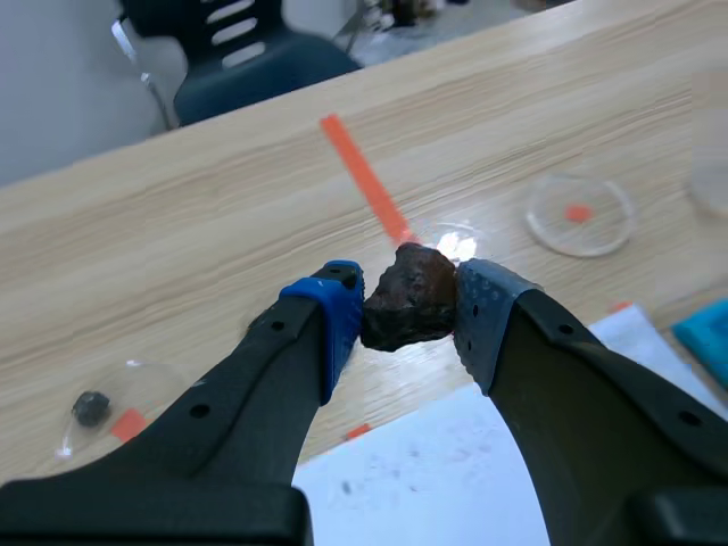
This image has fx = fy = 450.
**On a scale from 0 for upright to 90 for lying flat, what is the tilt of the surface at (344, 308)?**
6°

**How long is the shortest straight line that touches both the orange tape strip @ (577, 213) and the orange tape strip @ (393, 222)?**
133 mm

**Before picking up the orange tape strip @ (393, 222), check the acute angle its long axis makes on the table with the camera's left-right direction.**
66°

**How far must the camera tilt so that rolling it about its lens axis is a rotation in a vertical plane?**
56°

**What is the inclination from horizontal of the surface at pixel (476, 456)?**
0°

